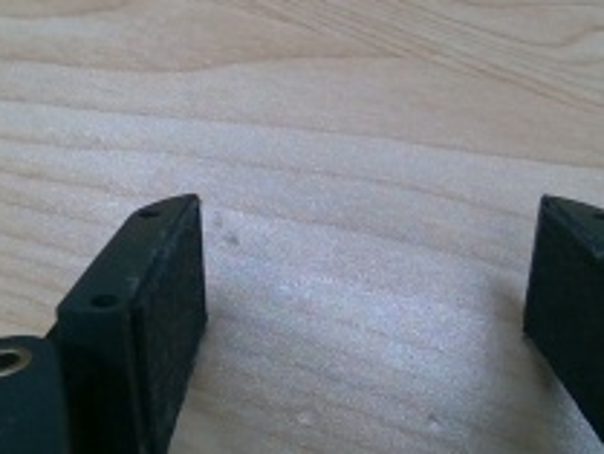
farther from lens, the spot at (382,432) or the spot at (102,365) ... The spot at (382,432).
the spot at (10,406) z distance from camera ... 58 mm.
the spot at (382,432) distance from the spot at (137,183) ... 66 mm.
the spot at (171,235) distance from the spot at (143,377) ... 21 mm.
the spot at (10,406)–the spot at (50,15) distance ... 115 mm.
